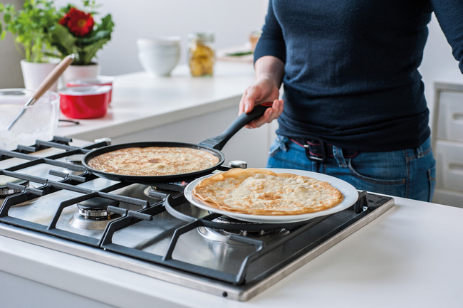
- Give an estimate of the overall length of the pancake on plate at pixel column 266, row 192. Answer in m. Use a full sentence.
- The true length of the pancake on plate at pixel column 266, row 192, not its pixel size, is 0.25 m.
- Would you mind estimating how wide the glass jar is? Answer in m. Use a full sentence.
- The glass jar has a width of 0.09 m.
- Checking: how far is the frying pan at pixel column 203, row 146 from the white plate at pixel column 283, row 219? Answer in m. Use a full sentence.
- The real-world distance between the frying pan at pixel column 203, row 146 and the white plate at pixel column 283, row 219 is approximately 0.36 m.
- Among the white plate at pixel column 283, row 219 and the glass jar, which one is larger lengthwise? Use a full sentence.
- The bigger of the two, the white plate at pixel column 283, row 219 or the glass jar, is the white plate.
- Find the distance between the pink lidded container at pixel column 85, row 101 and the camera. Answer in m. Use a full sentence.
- Judging by eye, the pink lidded container at pixel column 85, row 101 is 2.13 m from the camera.
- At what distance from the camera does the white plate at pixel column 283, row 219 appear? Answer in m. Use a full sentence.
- The distance from the camera to the white plate at pixel column 283, row 219 is 1.29 m.
